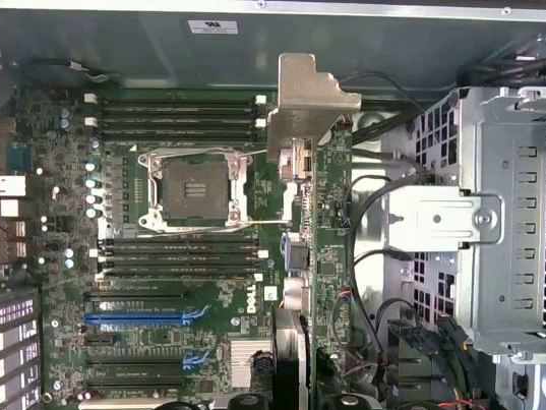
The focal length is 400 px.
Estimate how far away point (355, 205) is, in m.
0.373
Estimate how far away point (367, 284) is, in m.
0.388
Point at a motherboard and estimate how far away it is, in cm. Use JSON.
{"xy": [155, 265], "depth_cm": 36.3}
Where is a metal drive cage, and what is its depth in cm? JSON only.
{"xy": [521, 234], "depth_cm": 29.8}
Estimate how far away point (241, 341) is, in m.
0.365
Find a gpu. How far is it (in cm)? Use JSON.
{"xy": [286, 371], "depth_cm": 13.4}
